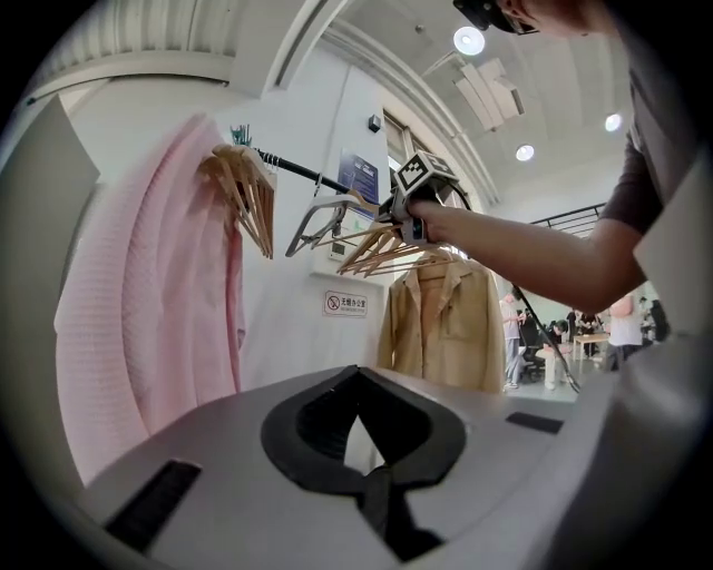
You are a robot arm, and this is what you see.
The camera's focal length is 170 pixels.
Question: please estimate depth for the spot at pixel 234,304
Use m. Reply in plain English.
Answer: From where the picture was taken, the spot at pixel 234,304 is about 0.339 meters away.

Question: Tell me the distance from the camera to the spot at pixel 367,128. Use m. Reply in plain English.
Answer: The estimated depth of the spot at pixel 367,128 from the camera is 1.133 meters.

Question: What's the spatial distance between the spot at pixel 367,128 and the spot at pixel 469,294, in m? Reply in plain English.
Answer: Straight-line distance, the spot at pixel 367,128 to the spot at pixel 469,294: 1.533 meters.

